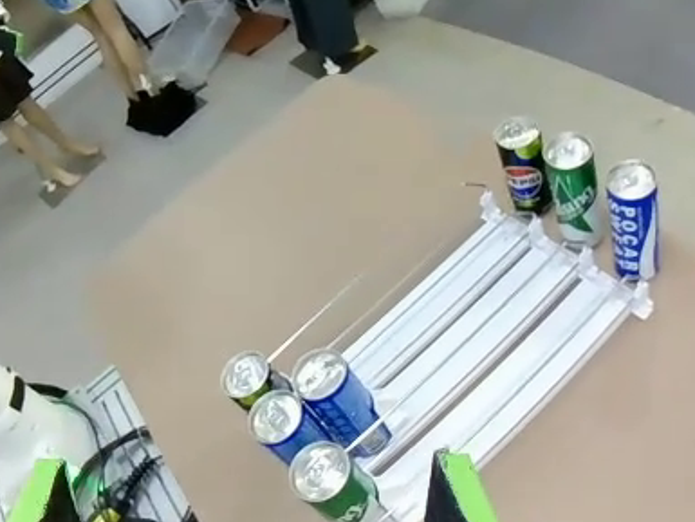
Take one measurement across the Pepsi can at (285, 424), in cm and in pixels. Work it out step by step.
Physical size: about 4.7 cm
Edge pixels: (262, 444), (304, 410)
Size in pixels = sqrt((304 - 262)^2 + (444 - 410)^2) = 54 px
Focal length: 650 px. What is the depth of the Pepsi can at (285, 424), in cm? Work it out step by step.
Depth = focal length * physical size / size in pixels = 650 * 4.7 / 54 = 56.6 cm
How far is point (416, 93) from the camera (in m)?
2.40
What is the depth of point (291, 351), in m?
0.78
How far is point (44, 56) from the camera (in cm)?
407.6
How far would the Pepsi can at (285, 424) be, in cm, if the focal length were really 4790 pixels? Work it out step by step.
Depth = focal length * physical size / size in pixels = 4790 * 4.7 / 54 = 416.9 cm
